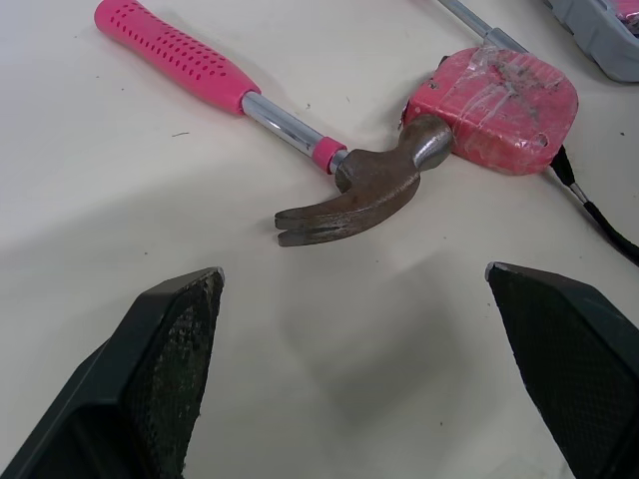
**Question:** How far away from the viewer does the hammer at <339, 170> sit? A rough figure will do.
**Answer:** 5 in

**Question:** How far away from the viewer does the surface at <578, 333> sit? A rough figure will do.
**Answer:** 3 in

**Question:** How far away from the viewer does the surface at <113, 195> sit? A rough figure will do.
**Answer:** 5 in

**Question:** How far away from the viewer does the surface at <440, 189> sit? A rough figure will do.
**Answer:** 5 in

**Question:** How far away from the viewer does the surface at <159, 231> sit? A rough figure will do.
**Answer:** 5 in

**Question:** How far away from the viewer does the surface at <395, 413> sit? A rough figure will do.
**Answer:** 4 in

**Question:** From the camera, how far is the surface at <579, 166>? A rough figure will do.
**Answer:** 6 in

